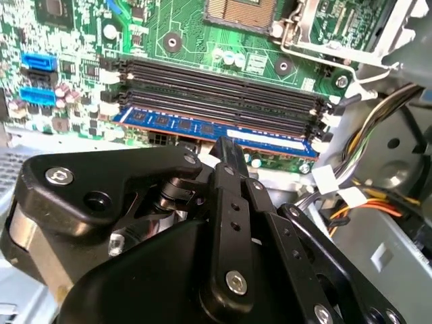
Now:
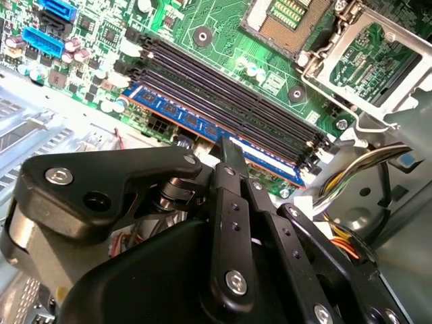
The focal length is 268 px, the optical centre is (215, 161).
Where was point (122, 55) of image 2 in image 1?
[106, 84]
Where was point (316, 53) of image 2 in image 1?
[289, 19]
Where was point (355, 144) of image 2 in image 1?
[362, 98]
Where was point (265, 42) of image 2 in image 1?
[233, 27]
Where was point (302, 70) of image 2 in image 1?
[280, 41]
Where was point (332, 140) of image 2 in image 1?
[336, 101]
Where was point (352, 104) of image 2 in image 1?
[343, 59]
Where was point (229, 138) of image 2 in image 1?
[228, 131]
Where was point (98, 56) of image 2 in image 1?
[87, 92]
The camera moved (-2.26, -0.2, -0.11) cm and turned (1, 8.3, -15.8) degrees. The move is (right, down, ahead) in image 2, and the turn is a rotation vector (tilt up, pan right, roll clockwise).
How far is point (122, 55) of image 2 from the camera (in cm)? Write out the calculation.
In image 1: (106, 84)
Lens distortion: small
Corrected for the turn = (106, 84) rotated by (-1, -8.3, 15.8) degrees = (86, 50)
Parallax in x = 86 - 122 = -36 px
Pixels from centre = 86 - 215 = -129 px
Depth = (focal length * move right - pixels from centre * move ahead) / parallax = (268 * (-2.26) - (-129) * (-0.11)) / (-36) = (-605.68 - 14.19) / (-36) = -619.87 / (-36) = 17.2 cm
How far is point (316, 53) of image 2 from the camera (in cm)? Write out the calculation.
In image 1: (289, 19)
Lens distortion: small
Corrected for the turn = (289, 19) rotated by (-1, -8.3, 15.8) degrees = (282, 49)
Parallax in x = 282 - 316 = -34 px
Pixels from centre = 282 - 215 = 67 px
Depth = (focal length * move right - pixels from centre * move ahead) / parallax = (268 * (-2.26) - 67 * (-0.11)) / (-34) = (-605.68 - (-7.37)) / (-34) = -598.31 / (-34) = 17.6 cm
